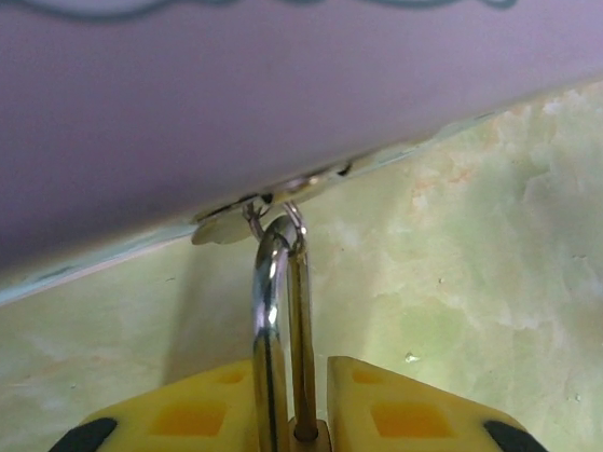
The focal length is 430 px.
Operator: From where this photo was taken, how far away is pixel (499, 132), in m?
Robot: 0.16 meters, roughly.
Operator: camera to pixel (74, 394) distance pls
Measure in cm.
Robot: About 8 centimeters.
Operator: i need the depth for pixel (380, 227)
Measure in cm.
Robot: Somewhere near 13 centimeters.
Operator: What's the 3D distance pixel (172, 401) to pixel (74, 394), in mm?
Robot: I get 23 millimeters.
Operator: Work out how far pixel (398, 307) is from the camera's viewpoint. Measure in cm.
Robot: That's 12 centimeters.
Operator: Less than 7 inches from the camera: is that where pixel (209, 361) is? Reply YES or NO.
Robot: YES
